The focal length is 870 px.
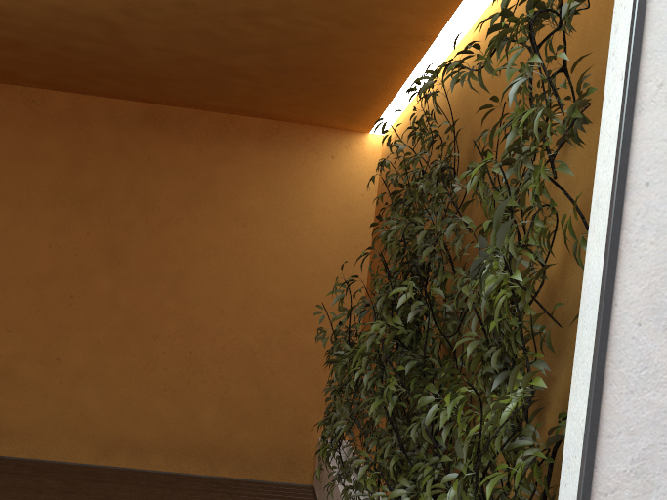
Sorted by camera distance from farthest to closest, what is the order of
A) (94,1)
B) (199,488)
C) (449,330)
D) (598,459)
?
(199,488) > (94,1) > (449,330) > (598,459)

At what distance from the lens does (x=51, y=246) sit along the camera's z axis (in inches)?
279

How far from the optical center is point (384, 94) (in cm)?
594

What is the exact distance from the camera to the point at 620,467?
158cm

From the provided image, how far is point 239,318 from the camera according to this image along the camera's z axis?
7.20 m

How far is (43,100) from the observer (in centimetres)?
714

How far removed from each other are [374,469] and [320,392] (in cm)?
409

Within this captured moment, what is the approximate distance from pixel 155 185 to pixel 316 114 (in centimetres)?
147

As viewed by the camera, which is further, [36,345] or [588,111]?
[36,345]

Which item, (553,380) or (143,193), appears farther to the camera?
(143,193)

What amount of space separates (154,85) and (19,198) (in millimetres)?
1575

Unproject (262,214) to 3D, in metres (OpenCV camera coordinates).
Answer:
(-0.59, -0.30, 7.25)

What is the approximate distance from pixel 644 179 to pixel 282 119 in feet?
19.0

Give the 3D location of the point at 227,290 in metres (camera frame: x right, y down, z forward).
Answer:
(-0.88, 0.34, 7.20)

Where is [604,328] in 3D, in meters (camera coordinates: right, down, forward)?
(0.50, 0.14, 1.58)

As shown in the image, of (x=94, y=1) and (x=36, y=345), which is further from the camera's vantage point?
(x=36, y=345)

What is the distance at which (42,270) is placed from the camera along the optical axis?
7.08m

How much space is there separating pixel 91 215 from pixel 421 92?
183 inches

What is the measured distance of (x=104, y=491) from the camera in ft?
20.2

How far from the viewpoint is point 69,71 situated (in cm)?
640

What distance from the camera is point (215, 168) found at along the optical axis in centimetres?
723

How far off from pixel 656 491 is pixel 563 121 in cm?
101

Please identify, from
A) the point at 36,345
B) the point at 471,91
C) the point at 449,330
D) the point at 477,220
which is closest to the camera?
the point at 449,330
